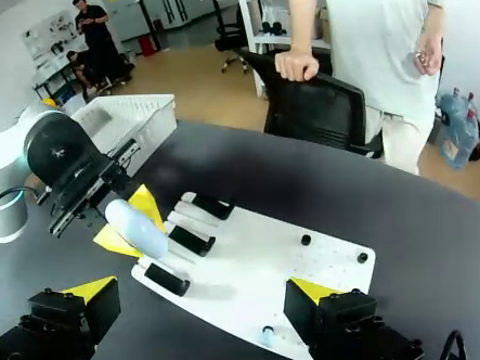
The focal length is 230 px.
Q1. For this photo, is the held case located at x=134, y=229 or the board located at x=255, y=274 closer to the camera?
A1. the held case

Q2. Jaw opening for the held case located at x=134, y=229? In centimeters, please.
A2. 2.2cm

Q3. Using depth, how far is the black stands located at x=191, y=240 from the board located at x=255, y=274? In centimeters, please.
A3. 9.1cm

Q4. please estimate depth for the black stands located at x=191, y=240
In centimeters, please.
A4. 28.8cm

